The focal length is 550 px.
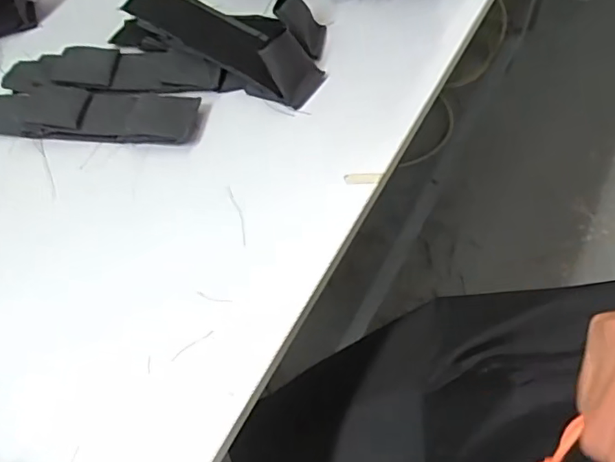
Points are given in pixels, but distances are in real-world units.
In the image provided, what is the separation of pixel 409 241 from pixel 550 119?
0.542m

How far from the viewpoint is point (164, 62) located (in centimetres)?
49.9

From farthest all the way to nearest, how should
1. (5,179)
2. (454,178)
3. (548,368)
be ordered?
(454,178) → (5,179) → (548,368)

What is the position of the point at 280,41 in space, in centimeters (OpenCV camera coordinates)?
(-2.2, -15.3, 44.6)

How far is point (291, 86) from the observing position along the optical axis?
1.500 ft

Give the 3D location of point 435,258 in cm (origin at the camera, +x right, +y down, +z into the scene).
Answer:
(28.8, 6.3, 124.6)

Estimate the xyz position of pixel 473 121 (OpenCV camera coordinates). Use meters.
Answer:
(0.418, -0.277, 1.402)

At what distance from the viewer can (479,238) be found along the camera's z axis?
140.0 cm

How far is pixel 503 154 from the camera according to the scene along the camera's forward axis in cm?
142.2

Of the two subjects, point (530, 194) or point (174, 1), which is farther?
point (530, 194)

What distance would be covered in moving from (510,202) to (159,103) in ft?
3.751

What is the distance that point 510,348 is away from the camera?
0.399 meters

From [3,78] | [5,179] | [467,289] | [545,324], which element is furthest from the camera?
[467,289]

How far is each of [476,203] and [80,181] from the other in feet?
3.737

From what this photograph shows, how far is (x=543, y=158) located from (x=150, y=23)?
117.2cm

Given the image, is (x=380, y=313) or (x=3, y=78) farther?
(x=380, y=313)

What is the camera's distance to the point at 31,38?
0.558 m

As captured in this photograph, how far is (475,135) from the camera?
1405mm

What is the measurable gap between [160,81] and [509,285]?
0.974 meters

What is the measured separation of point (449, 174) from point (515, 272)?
0.303 metres

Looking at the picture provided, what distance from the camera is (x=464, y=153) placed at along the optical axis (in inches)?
55.40

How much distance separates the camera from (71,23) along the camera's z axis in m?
0.579

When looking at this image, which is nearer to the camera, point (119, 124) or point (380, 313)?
point (119, 124)
